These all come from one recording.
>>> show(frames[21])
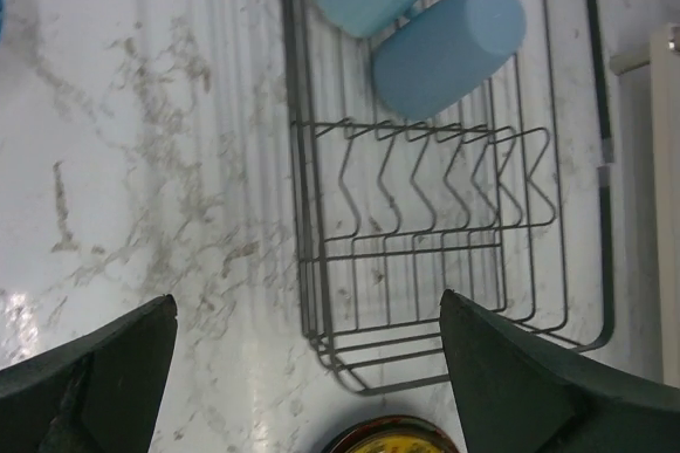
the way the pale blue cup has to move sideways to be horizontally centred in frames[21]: left.
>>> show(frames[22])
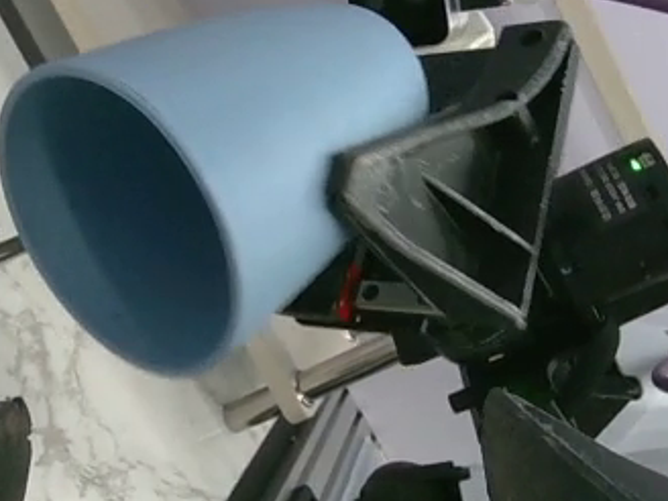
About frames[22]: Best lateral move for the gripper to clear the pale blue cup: right.
